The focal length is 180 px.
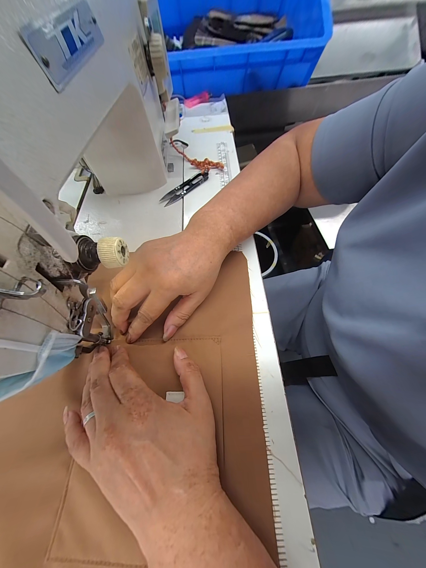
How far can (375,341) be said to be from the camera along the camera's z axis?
18.3 centimetres

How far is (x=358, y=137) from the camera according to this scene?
203 mm

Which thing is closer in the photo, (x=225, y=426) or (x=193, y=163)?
(x=225, y=426)

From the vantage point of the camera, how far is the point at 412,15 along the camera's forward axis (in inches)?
23.13

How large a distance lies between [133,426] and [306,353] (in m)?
0.32

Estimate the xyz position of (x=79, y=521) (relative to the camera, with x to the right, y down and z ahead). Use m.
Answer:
(-0.110, 0.194, 0.150)

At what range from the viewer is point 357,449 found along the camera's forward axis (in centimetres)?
28.6

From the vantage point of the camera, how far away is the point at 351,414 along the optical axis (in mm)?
290

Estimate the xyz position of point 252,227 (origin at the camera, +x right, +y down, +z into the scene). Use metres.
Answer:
(0.051, -0.074, 0.238)

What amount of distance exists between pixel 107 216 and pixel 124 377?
0.26 metres

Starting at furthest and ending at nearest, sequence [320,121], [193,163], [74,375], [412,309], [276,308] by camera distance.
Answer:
[276,308], [193,163], [320,121], [74,375], [412,309]

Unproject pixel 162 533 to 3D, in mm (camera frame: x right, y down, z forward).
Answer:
(-31, 154, 113)

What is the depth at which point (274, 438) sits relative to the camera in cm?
16.9

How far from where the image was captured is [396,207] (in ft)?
0.61

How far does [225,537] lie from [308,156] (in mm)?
376

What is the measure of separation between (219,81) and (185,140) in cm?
22.3

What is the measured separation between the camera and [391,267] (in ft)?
0.63

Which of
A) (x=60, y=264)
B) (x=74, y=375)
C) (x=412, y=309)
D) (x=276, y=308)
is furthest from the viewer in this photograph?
(x=276, y=308)

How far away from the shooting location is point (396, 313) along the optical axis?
0.18 meters

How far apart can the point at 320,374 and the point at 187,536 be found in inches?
11.31

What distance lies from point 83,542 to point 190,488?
110 millimetres

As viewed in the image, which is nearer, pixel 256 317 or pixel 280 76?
pixel 256 317
